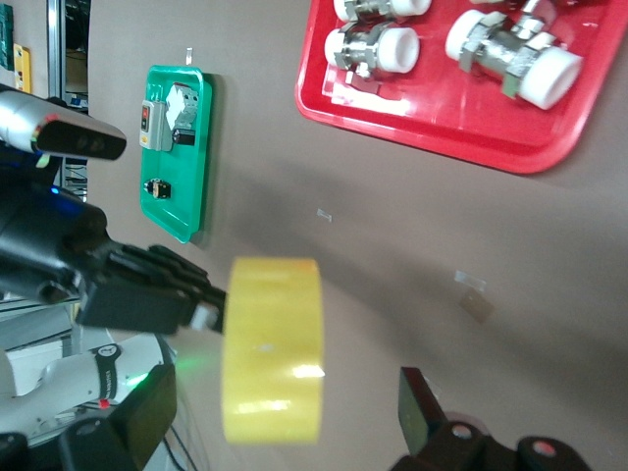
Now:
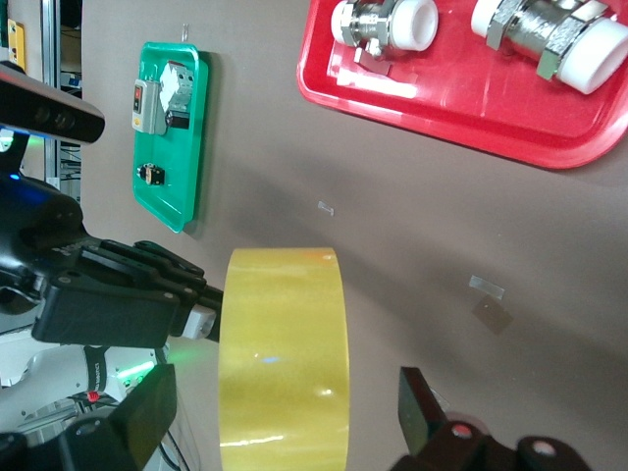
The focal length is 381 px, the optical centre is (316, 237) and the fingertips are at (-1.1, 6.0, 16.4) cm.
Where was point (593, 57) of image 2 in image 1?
[546, 79]
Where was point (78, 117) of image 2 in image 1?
[107, 141]
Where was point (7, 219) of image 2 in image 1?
[51, 226]
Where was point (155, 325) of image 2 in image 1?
[169, 317]
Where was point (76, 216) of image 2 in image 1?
[102, 224]
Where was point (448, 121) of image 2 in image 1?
[431, 133]
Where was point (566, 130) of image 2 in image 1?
[531, 140]
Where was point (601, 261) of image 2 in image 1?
[568, 253]
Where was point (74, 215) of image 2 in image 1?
[100, 223]
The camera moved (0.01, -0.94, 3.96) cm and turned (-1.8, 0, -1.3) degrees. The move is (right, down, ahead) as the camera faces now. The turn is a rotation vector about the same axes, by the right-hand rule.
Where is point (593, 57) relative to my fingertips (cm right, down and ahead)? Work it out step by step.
Match in image 1: (546, 79)
Lens distortion: small
Corrected for the turn = (546, 79) rotated by (1.8, 0, 1.3) degrees = (553, 70)
Disparity in x = 553 − 593 = -40 px
Pixels from centre = 553 − 316 = 237 px
Depth = (focal length × move right − pixels from centre × move ahead) ÷ disparity = (381 × 0.01 − 237 × 3.96) ÷ (-40) = (3.81 − 938.52) ÷ (-40) = -934.71 ÷ (-40) = 23.4 cm
Right of the camera ≈ 17.2 cm
Down from the camera ≈ -11.2 cm
From the fingertips = (right, down, depth) − fingertips = (17.2, -11.2, 23.4) − (-1.1, 6.0, 16.4) = (18.3, -17.2, 7.0) cm
Between the fingers? no
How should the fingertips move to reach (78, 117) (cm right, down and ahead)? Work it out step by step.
Match in image 1: (107, 141)
Lens distortion: small
Corrected for the turn = (107, 141) rotated by (1.8, 0, 1.3) degrees = (108, 123)
Disparity in x = 108 − 78 = 30 px
Pixels from centre = 108 − 316 = -208 px
Depth = (focal length × move right − pixels from centre × move ahead) ÷ disparity = (381 × 0.01 − (-208) × 3.96) ÷ 30 = (3.81 − (-823.68)) ÷ 30 = 827.49 ÷ 30 = 27.6 cm
Right of the camera ≈ -17.5 cm
Down from the camera ≈ -8.8 cm
From the fingertips = (right, down, depth) − fingertips = (-17.5, -8.8, 27.6) − (-1.1, 6.0, 16.4) = (-16.4, -14.8, 11.2) cm
Between the fingers? no
